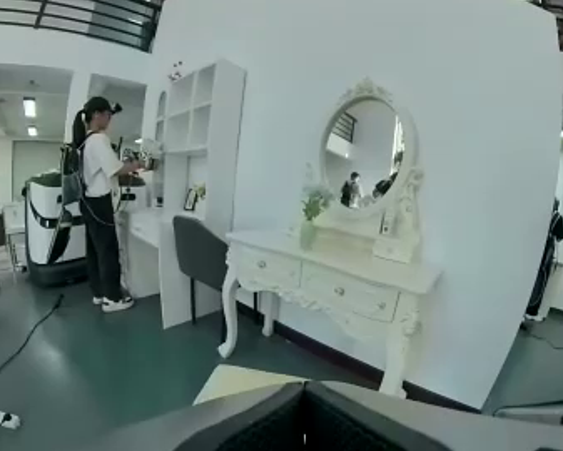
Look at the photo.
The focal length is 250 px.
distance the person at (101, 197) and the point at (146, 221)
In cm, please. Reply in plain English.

~44.3 cm

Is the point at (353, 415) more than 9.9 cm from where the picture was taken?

No

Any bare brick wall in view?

No

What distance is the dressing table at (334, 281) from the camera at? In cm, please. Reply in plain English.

Close to 91.3 cm.

